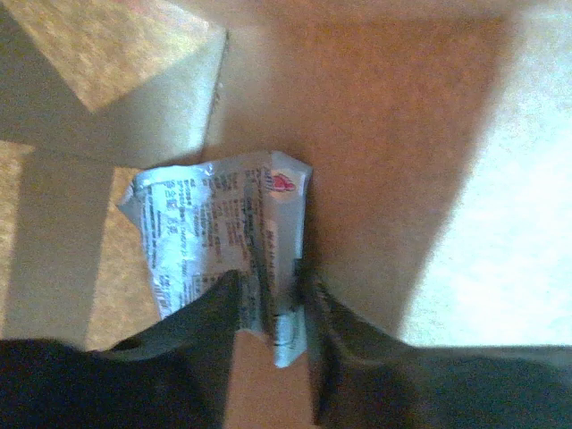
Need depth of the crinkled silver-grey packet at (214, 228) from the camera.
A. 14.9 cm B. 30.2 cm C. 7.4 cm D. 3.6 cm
A

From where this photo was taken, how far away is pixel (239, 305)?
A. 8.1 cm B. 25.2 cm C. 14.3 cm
C

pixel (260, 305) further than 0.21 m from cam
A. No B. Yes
A

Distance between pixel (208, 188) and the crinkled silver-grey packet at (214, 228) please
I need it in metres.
0.018 m

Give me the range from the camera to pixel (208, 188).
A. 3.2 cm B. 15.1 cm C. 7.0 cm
B

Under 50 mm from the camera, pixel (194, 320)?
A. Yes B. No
B

